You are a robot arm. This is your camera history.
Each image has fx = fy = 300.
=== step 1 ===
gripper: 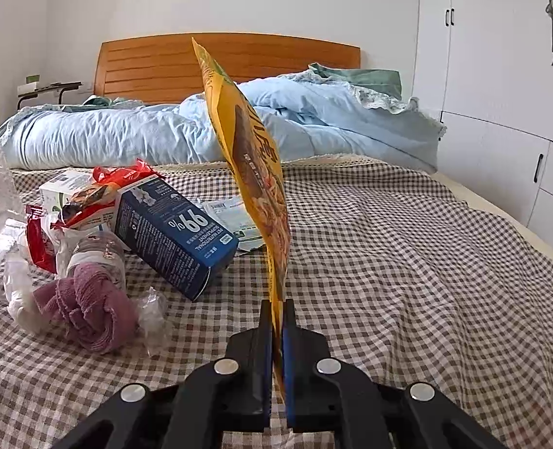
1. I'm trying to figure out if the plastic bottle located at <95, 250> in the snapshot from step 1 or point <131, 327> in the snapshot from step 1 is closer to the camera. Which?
Point <131, 327> in the snapshot from step 1.
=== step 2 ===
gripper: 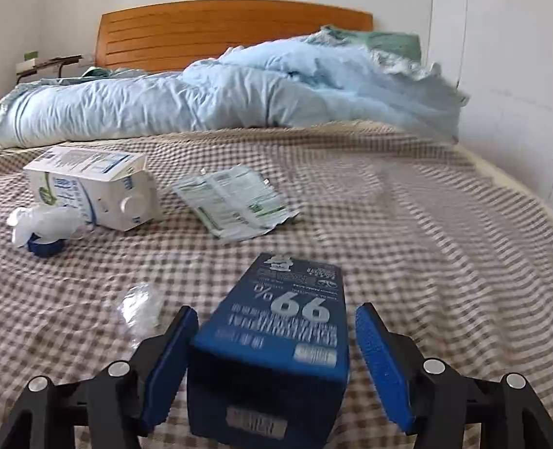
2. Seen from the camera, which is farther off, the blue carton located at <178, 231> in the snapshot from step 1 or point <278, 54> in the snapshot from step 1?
Point <278, 54> in the snapshot from step 1.
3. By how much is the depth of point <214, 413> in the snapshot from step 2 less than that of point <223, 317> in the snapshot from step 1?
7.5in.
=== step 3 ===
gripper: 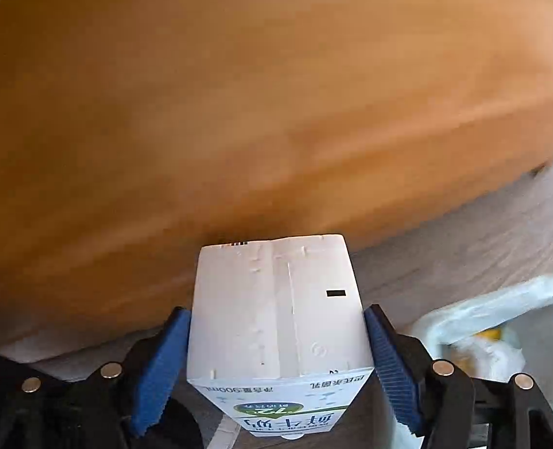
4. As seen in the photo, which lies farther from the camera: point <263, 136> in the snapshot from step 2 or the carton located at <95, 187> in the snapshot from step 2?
Point <263, 136> in the snapshot from step 2.
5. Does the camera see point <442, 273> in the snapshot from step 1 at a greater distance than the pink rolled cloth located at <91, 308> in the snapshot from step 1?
Yes.
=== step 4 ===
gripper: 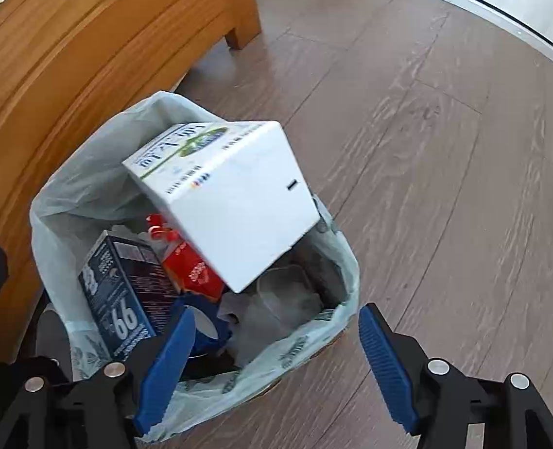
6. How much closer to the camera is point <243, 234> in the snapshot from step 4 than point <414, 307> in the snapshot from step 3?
5.2in.
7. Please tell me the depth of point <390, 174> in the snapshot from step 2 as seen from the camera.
21.0in.
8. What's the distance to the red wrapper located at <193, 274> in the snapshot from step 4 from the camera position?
9.5in.
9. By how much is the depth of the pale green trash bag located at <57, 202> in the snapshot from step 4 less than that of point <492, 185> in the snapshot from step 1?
35.8in.
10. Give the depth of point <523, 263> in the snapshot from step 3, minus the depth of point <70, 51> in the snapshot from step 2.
-45.0in.
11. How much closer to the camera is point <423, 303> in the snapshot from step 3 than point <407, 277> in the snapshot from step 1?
2.7in.
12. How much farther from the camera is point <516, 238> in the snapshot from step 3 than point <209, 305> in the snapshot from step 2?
2.6in.
